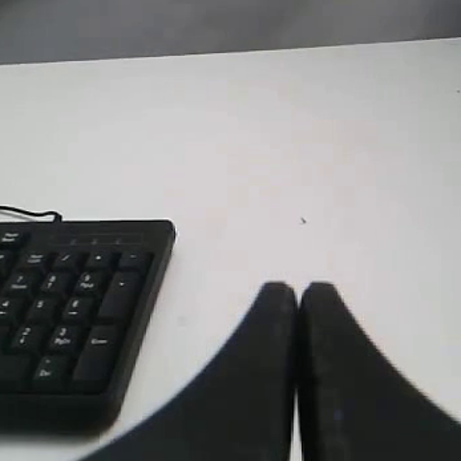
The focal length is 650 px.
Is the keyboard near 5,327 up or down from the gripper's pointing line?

down

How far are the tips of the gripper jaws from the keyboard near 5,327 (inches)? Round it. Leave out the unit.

11

